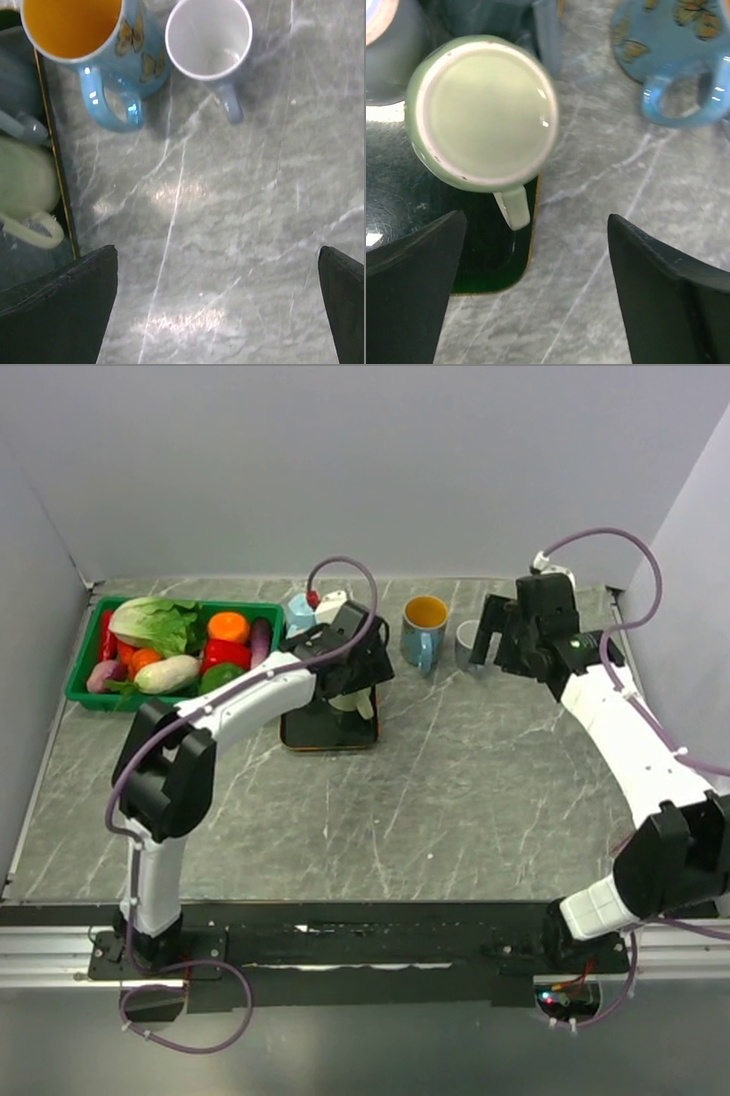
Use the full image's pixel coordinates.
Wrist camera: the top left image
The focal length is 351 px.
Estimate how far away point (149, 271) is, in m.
0.38
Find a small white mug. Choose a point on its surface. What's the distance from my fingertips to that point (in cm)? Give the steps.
Where the fingertips would meet: pixel (217, 255), depth: about 14.9 cm
Small white mug: pixel (208, 40), depth: about 31.3 cm
Forward = object depth - fingertip depth = 31.3 - 14.9 = 16.4 cm
Right of the fingertips: about -1.4 cm
Down from the fingertips: about -17.2 cm
Total distance = sqrt(forward^2 + right^2 + down^2) = sqrt(16.4^2 + (-1.4)^2 + (-17.2)^2) = 23.8 cm
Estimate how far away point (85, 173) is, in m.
0.38
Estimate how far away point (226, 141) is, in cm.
35.8
